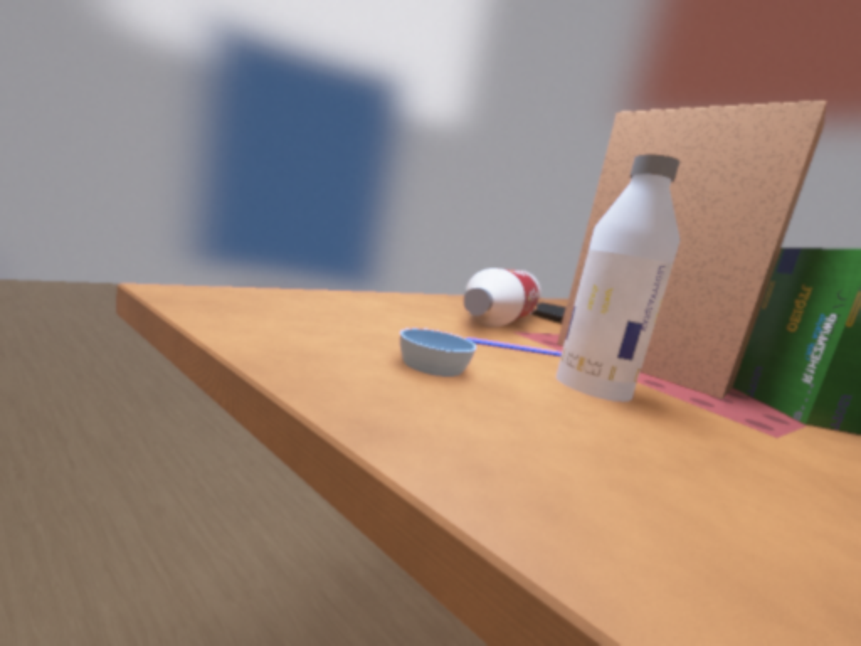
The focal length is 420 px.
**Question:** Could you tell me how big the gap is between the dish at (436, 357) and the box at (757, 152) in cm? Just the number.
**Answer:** 19.2

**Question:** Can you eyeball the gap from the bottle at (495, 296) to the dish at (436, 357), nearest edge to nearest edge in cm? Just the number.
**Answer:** 12.0

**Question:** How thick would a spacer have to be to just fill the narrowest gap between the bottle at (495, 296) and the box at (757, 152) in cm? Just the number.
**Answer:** 5.0

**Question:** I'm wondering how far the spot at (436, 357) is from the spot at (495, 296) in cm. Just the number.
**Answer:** 19.8

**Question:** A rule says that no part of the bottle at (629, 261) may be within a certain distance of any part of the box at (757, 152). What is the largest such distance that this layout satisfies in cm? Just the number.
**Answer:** 8.4

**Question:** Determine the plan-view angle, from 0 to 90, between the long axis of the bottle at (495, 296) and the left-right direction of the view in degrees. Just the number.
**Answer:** 65

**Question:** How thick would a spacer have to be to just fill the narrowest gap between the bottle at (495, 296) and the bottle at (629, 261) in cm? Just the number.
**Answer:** 10.7

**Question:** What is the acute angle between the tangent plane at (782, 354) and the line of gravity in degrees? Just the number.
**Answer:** 0

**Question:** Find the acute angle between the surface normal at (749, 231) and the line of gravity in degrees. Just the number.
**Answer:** 90

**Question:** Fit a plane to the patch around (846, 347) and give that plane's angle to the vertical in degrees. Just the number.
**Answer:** 0

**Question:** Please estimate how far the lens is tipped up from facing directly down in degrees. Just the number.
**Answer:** 79

